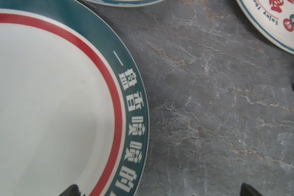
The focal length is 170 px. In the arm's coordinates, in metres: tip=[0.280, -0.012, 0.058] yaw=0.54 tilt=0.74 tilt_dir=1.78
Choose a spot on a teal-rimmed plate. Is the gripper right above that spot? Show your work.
Teal-rimmed plate: pixel (10, 111)
Where the gripper would land: (140, 173)
Gap right in the picture ≈ -0.101 m
Gap up in the picture ≈ 0.046 m
Picture right, in the arm's axes = (cos(yaw), sin(yaw)) = (cos(0.54), sin(0.54)) = (0.858, 0.514)
Picture up, in the arm's axes = (-sin(yaw), cos(yaw)) = (-0.514, 0.858)
Move = gap right × picture right + gap up × picture up = -0.101 × (0.858, 0.514) + 0.046 × (-0.514, 0.858) = (-0.110, -0.012) m
Goal = tip + move = (0.280, -0.012) + (-0.110, -0.012) = (0.170, -0.024) m
Length of the move = √((-0.110)² + (-0.012)²) = 0.111 m
Lined up (within 0.02 m)? 0.111 ≥ 0.02, so no
